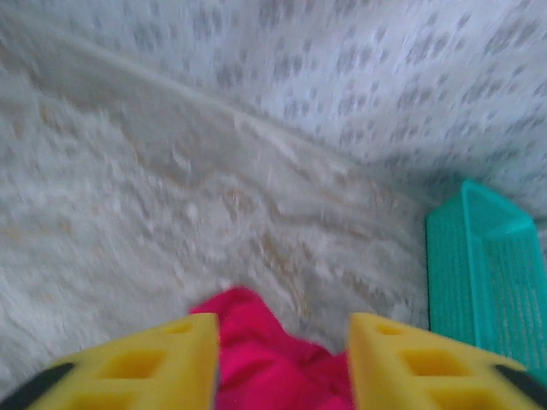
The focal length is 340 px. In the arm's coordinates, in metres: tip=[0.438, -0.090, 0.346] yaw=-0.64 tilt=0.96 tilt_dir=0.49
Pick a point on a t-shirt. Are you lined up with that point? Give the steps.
T-shirt: pixel (257, 342)
Spot straight below the gripper: (121, 338)
Error right in the picture ~ 0.137 m
Error up in the picture ~ -0.004 m
Picture right, in the arm's axes = (cos(yaw), sin(yaw)) = (cos(-0.64), sin(-0.64)) = (0.802, -0.597)
Picture up, in the arm's axes = (-sin(yaw), cos(yaw)) = (0.597, 0.802)
Move = error right * picture right + error up * picture up = 0.137 * (0.802, -0.597) + (-0.004) * (0.597, 0.802) = (0.107, -0.085) m
Goal = tip + move = (0.438, -0.090) + (0.107, -0.085) = (0.545, -0.175) m
Length of the move = sqrt(0.107**2 + (-0.085)**2) = 0.137 m
Lined up (within 0.02 m)? 0.137 >= 0.02, so no
